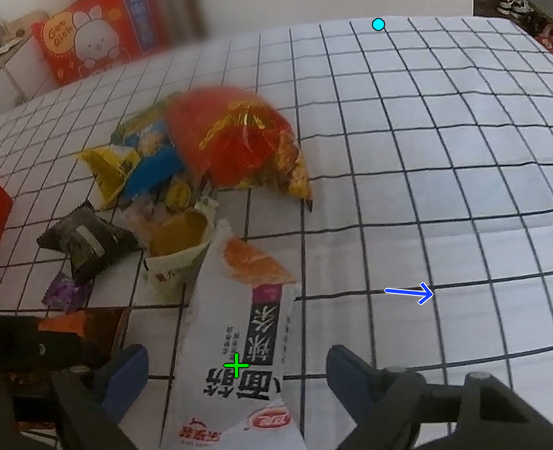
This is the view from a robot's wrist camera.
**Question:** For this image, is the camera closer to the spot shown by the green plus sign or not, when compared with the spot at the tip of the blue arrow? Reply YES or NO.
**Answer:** YES

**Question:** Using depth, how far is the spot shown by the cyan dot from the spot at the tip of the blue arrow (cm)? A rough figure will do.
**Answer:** 35 centimetres

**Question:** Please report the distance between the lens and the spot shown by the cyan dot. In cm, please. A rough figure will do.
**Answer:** 41 centimetres

